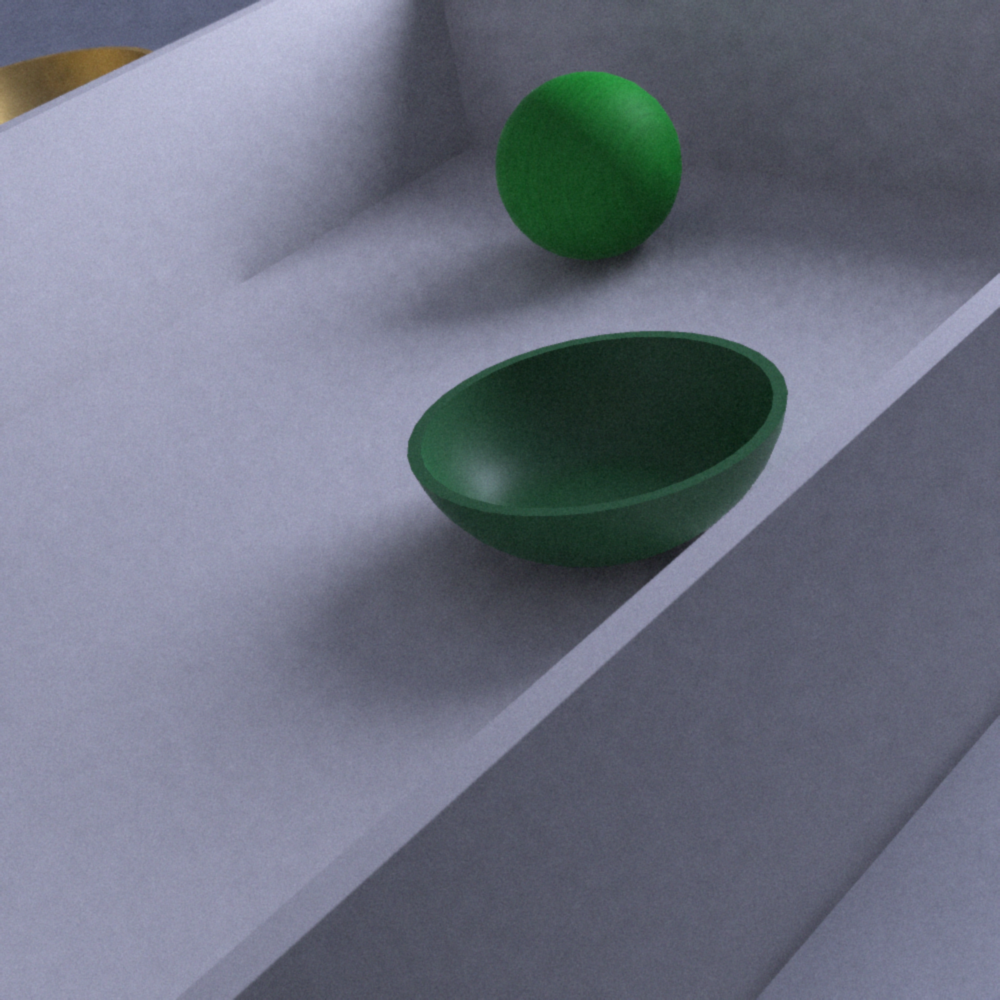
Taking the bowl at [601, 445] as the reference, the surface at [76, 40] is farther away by 403.0 centimetres.
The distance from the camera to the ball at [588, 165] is 54.0 centimetres.
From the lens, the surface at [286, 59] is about 60.6 centimetres away.
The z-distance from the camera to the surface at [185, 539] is 47.5 centimetres.
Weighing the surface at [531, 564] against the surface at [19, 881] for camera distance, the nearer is the surface at [19, 881].
